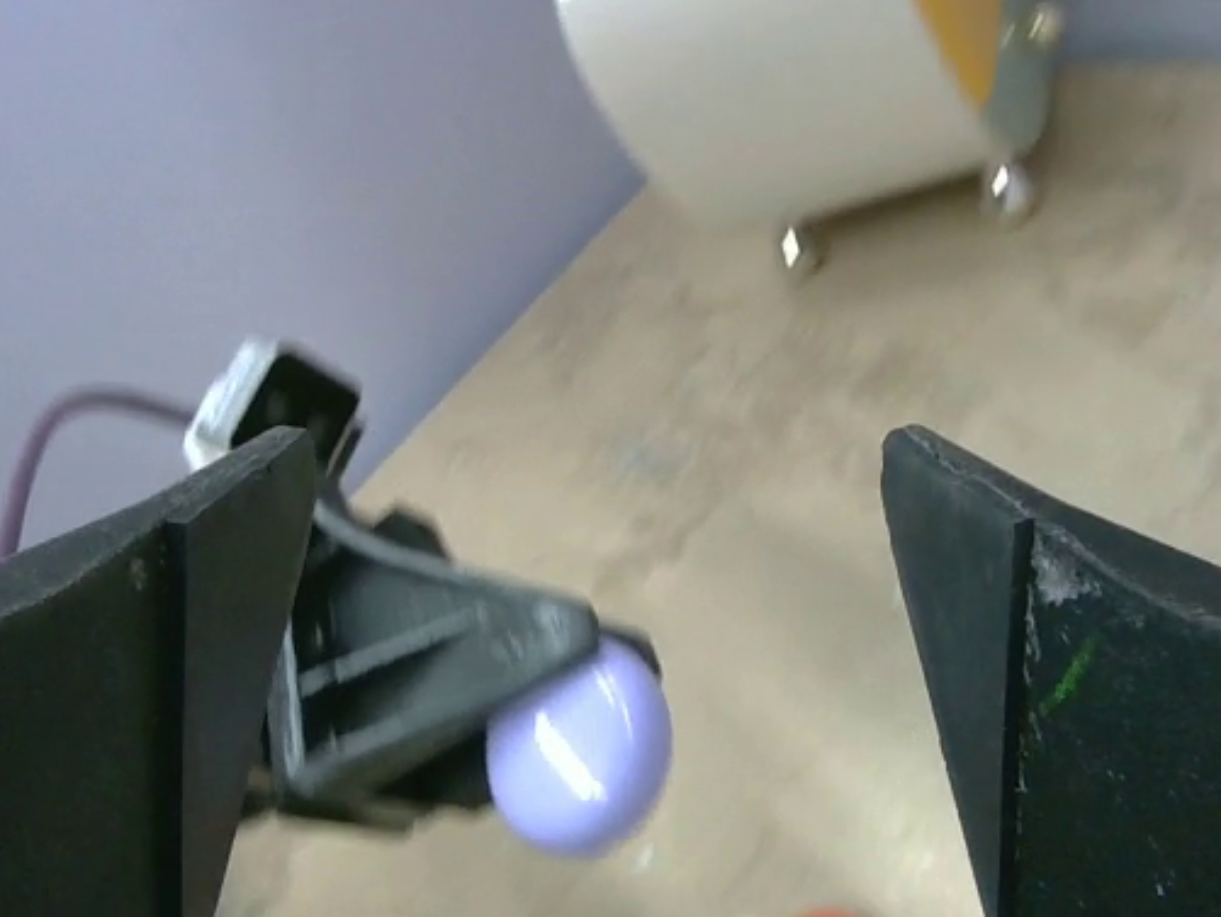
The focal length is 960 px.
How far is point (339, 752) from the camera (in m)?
0.228
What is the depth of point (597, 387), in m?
0.631
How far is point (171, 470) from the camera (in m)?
0.704
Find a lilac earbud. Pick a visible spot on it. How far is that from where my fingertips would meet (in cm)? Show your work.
Where the fingertips would meet: at (597, 447), depth ≈ 15.0 cm
Lilac earbud: at (575, 752), depth ≈ 21.5 cm
Forward = object depth − fingertip depth = 21.5 − 15.0 = 6.5 cm
Right of the fingertips ≈ -0.6 cm
Down from the fingertips ≈ 7.6 cm
Distance = √(forward² + right² + down²) = √(6.5² + (-0.6)² + 7.6²) = 10.0 cm
